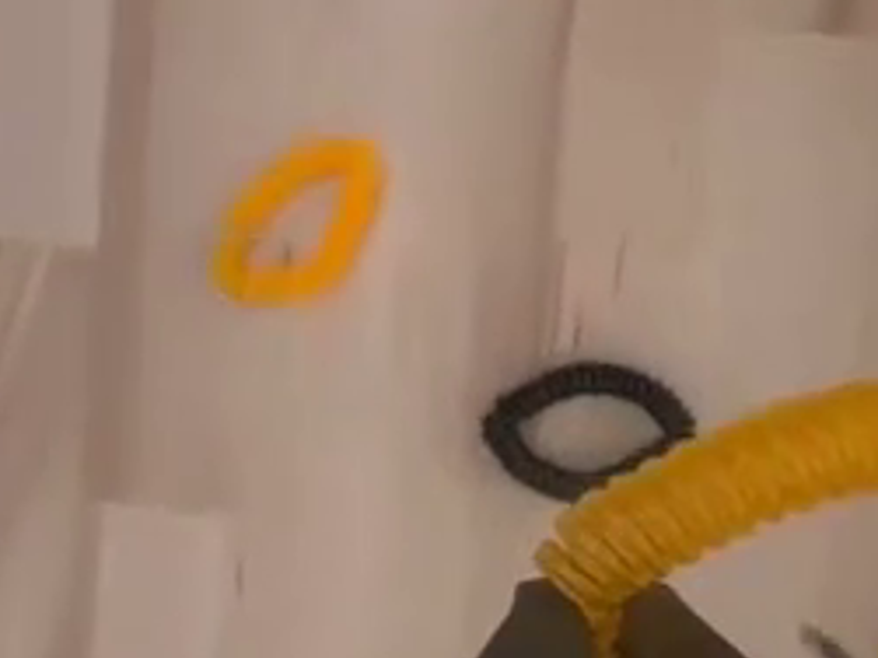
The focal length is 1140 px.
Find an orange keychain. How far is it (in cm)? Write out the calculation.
Position in the image: (341, 159)
Endpoints: (258, 302), (341, 136)
Span in pixels = √((341 − 258)² + (302 − 136)²) = 186 px
True span ≈ 5.6 cm
Distance = focal length × true span ÷ span in pixels = 1140 × 5.6 ÷ 186 = 34.3 cm
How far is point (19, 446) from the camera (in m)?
0.357
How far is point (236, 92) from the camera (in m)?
0.340
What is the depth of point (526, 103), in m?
0.334
